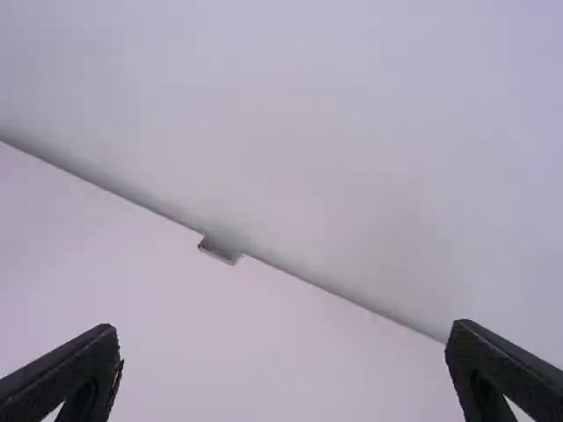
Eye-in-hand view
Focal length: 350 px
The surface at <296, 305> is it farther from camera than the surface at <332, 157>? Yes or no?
Yes

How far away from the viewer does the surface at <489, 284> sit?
44.5cm

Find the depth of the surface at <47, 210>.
50.9cm

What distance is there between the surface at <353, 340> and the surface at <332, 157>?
25.2cm

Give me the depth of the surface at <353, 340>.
47.6cm

